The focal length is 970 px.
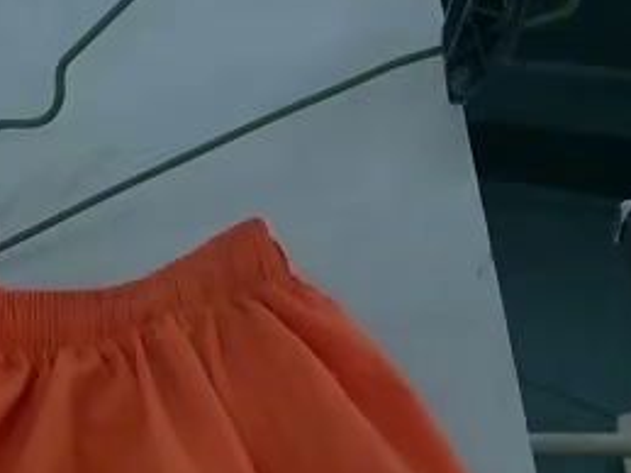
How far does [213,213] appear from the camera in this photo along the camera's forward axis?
45.1cm

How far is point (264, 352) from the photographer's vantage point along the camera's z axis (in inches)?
13.56

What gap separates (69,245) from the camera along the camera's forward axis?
447 mm

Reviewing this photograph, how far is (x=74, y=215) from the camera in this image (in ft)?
1.511

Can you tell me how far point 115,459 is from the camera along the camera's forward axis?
319 millimetres

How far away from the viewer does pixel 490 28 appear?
443 millimetres

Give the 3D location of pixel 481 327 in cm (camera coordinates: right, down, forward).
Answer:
(6.2, 3.4, 38.2)

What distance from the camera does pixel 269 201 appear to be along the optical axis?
0.453m

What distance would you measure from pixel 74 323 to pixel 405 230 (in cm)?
15.0

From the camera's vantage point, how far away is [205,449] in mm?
315

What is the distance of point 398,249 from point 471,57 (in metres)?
0.105

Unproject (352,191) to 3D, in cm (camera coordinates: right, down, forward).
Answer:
(1.5, -2.2, 45.1)

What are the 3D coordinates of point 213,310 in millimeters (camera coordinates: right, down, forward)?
(-39, 27, 360)

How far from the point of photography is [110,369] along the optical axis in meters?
0.349
